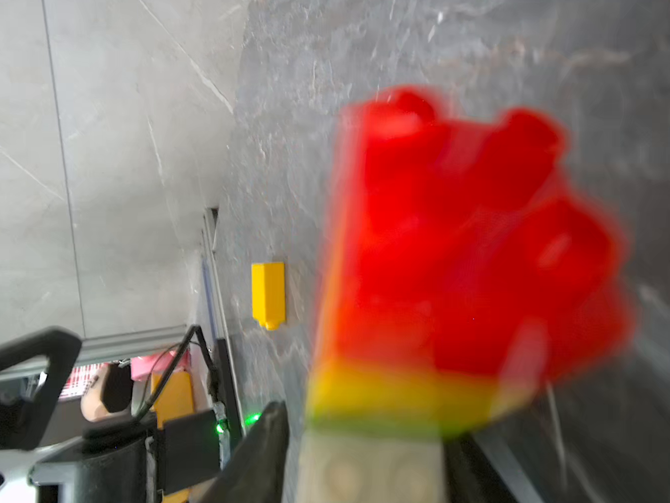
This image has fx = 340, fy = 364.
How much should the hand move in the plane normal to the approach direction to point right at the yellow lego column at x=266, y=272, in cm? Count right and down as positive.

-6.8, 4.6

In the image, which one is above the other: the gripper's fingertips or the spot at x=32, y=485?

the gripper's fingertips

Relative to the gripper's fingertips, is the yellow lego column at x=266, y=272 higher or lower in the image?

higher

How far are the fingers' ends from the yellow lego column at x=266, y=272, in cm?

15.7

